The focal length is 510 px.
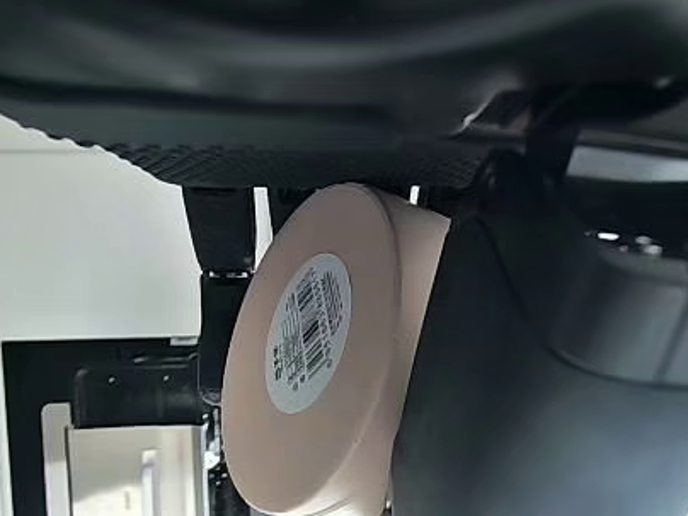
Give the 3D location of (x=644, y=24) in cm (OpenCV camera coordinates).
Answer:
(2.8, -2.2, 4.9)

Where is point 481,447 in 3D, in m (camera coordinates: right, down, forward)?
(0.018, 0.025, 0.068)

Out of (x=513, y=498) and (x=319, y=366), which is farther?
(x=319, y=366)

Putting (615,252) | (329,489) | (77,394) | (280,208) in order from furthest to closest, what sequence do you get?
1. (77,394)
2. (280,208)
3. (329,489)
4. (615,252)

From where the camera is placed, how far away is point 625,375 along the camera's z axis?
0.186 feet

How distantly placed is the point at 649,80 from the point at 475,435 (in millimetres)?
47

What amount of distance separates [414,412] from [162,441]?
0.931 metres

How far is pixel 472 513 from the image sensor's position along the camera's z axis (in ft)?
0.225

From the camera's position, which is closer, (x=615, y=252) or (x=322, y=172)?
(x=615, y=252)

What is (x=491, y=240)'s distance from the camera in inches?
2.65

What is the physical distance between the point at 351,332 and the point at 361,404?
0.013 metres

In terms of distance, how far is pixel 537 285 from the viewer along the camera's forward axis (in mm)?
60

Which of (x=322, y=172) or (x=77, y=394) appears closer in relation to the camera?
(x=322, y=172)

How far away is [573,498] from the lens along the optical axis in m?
0.063

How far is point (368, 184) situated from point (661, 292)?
0.067 meters

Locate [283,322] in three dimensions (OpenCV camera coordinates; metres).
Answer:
(-0.014, 0.015, 0.116)

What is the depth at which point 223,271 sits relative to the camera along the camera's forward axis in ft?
0.516

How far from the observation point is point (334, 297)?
3.89 inches

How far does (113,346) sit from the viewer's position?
1.131 m

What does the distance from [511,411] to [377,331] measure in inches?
1.08

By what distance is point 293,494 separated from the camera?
95mm

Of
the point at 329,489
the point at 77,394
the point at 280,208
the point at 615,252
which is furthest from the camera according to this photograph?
the point at 77,394

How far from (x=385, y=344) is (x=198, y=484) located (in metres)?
0.943
